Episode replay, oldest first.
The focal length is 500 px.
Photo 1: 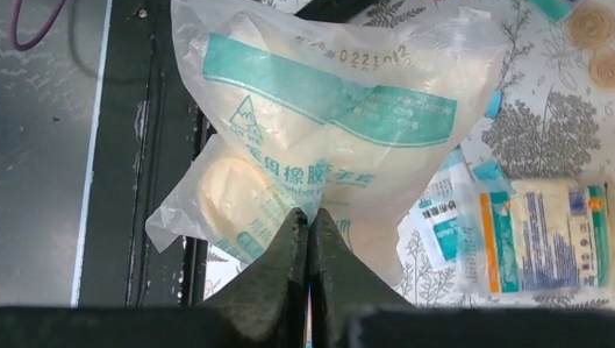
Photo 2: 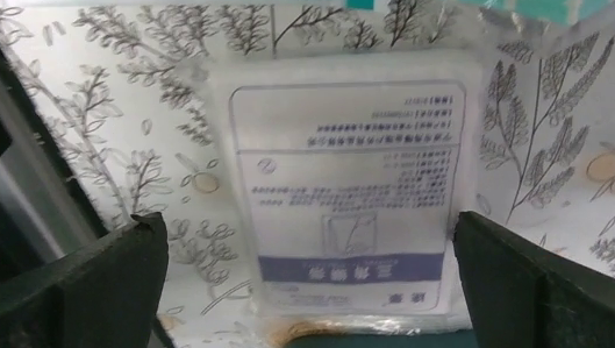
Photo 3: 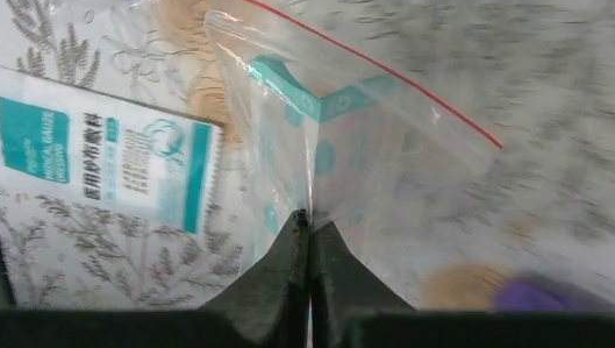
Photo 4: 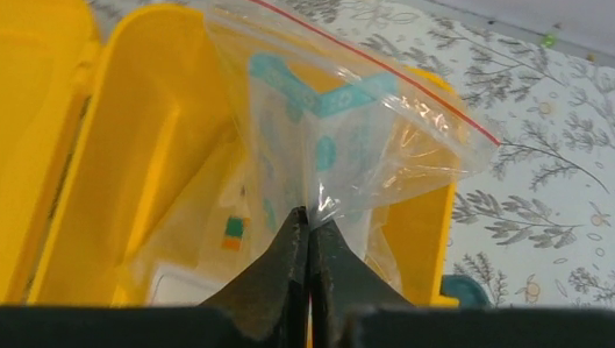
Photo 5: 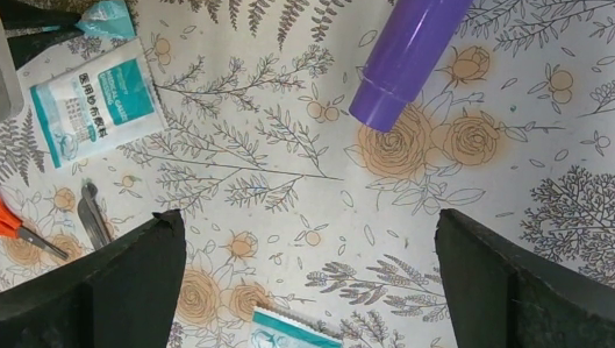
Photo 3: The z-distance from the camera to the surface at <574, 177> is 19.7 cm.
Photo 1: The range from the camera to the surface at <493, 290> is 40.4 cm.
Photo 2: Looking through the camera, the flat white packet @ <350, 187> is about 13.9 cm away.
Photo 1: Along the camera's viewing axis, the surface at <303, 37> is 11.9 cm out.
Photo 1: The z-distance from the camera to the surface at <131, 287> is 51.1 cm.
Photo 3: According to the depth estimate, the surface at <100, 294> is 26.8 cm from the camera.
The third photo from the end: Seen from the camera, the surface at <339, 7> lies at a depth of 17.6 cm.
